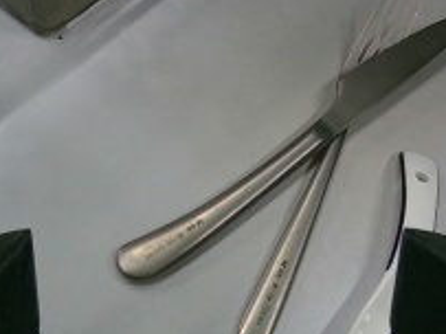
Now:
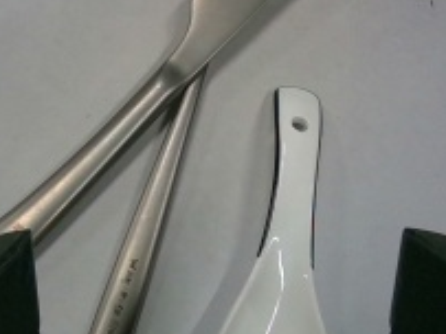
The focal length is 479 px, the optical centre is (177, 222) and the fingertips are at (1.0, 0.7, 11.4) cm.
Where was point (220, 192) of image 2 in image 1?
[353, 222]
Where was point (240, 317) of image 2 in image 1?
[369, 317]
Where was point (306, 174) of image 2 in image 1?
[427, 216]
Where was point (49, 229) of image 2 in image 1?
[219, 229]
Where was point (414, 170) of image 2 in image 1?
out of view
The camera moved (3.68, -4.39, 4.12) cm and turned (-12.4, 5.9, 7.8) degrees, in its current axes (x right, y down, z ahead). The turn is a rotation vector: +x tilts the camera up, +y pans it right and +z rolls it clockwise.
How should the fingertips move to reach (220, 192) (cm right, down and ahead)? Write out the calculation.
Match in image 1: (353, 222)
Lens distortion: small
Without the rotation = (353, 222) rotated by (12.4, -5.9, -7.8) degrees = (294, 98)
Parallax in y = 98 − 192 = -94 px
Pixels from centre = 98 − 222 = -124 px
Depth = (focal length × move down − pixels from centre × move ahead) ÷ parallax = (479 × (-4.39) − (-124) × 4.12) ÷ (-94) = (-2102.81 − (-510.88)) ÷ (-94) = -1591.93 ÷ (-94) = 16.9 cm
Right of the camera = (x − centre x) × depth ÷ focal length = (220 − 177) × 16.9 ÷ 479 = 1.5 cm
Down from the camera = (y − centre y) × depth ÷ focal length = (192 − 222) × 16.9 ÷ 479 = -1.1 cm
Offset = (right, down, depth) − fingertips = (1.5, -1.1, 16.9) − (1.0, 0.7, 11.4) = (0.5, -1.8, 5.5) cm
Between the fingers? no
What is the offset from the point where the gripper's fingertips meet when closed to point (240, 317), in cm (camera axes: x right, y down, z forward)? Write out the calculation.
Match in image 1: (369, 317)
Lens distortion: small
Without the rotation = (369, 317) rotated by (12.4, -5.9, -7.8) degrees = (315, 189)
Parallax in y = 189 − 317 = -128 px
Pixels from centre = 189 − 222 = -33 px
Depth = (focal length × move down − pixels from centre × move ahead) ÷ parallax = (479 × (-4.39) − (-33) × 4.12) ÷ (-128) = (-2102.81 − (-135.96)) ÷ (-128) = -1966.85 ÷ (-128) = 15.4 cm
Right of the camera = (x − centre x) × depth ÷ focal length = (240 − 177) × 15.4 ÷ 479 = 2.0 cm
Down from the camera = (y − centre y) × depth ÷ focal length = (317 − 222) × 15.4 ÷ 479 = 3.1 cm
Offset = (right, down, depth) − fingertips = (2.0, 3.1, 15.4) − (1.0, 0.7, 11.4) = (1.0, 2.4, 4.0) cm
Between the fingers? no
